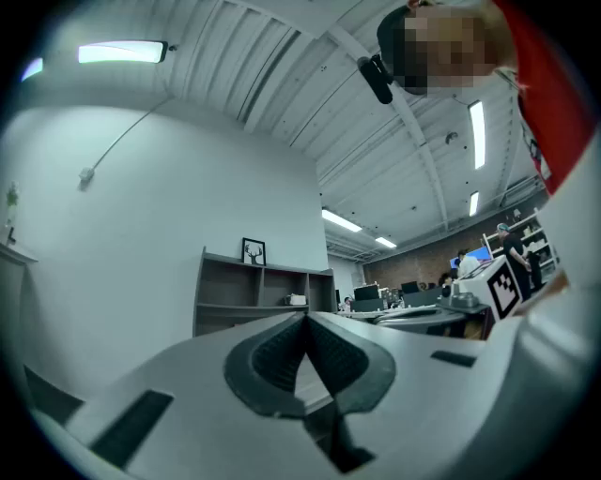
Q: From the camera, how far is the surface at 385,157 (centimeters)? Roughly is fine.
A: roughly 175 cm
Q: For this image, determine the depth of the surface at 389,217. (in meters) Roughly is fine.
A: roughly 3.11 m
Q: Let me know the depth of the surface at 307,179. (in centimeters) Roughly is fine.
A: roughly 157 cm
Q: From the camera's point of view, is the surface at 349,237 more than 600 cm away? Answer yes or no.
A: no
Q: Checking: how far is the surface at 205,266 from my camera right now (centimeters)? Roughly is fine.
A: roughly 67 cm
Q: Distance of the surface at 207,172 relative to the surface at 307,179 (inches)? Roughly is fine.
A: roughly 42 in
